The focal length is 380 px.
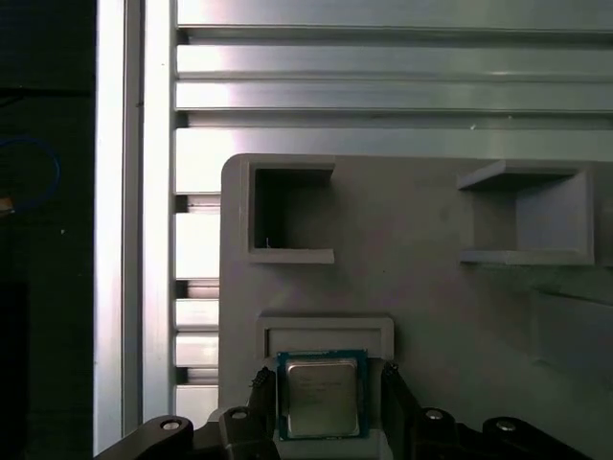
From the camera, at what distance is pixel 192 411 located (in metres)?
0.17

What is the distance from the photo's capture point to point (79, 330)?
1003 millimetres

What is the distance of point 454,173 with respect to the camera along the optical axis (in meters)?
0.17

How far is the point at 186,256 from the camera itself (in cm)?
17.7

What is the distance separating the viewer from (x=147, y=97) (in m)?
0.18

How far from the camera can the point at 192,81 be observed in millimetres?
180

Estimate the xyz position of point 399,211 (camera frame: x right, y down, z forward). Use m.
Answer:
(0.042, -0.011, 0.173)

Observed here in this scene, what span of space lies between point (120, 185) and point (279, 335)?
4.00 inches

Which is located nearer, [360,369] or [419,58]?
[360,369]

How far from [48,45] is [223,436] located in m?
1.30

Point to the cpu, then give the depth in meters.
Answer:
[322,395], 0.155 meters

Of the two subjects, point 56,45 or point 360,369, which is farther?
point 56,45

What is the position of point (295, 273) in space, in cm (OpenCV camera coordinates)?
(-0.5, 1.8, 17.1)

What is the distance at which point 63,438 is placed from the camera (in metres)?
0.99

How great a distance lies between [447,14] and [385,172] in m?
0.09

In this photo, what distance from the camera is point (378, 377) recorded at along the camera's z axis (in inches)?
6.39

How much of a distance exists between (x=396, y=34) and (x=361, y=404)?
0.17 m

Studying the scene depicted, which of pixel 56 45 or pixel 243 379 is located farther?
pixel 56 45
